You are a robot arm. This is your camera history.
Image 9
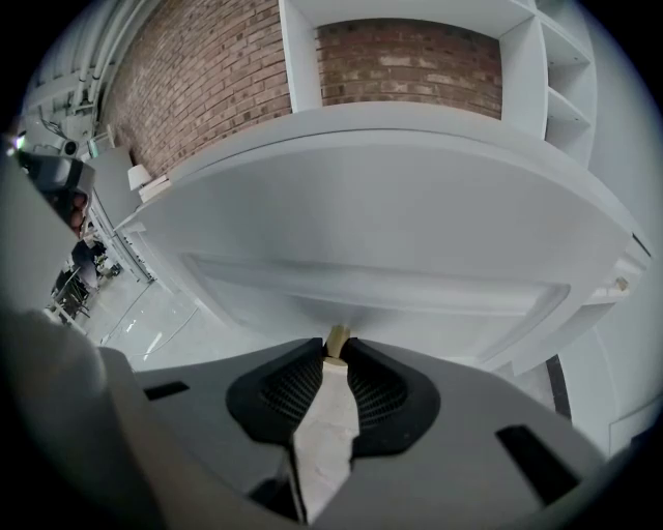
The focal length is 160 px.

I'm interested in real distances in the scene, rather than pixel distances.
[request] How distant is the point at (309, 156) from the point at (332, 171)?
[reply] about 0.012 meters
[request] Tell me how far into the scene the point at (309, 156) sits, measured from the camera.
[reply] about 0.061 meters
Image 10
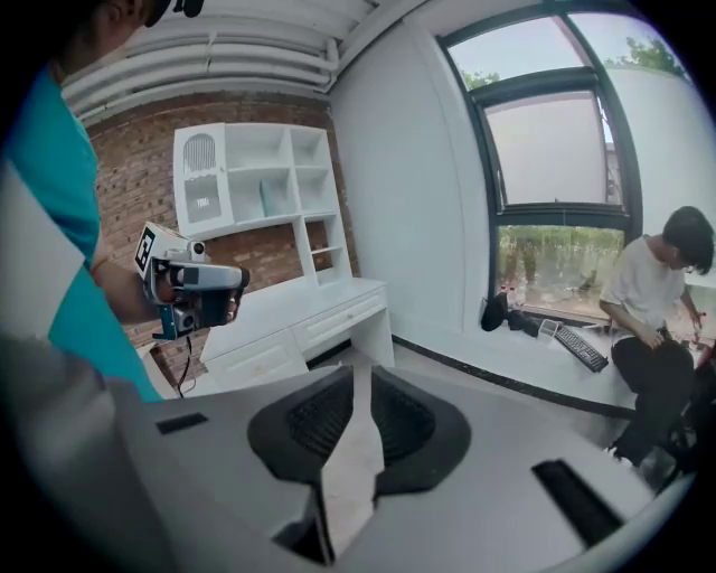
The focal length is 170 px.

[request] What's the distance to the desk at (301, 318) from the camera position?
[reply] about 0.745 meters
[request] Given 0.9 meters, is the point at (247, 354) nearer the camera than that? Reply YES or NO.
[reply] YES
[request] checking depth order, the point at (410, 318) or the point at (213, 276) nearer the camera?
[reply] the point at (213, 276)
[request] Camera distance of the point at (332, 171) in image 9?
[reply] about 0.063 meters
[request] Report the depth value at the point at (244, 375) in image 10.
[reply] about 0.589 meters
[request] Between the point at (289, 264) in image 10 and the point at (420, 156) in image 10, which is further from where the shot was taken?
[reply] the point at (289, 264) in image 10
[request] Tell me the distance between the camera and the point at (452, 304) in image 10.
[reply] about 1.039 meters
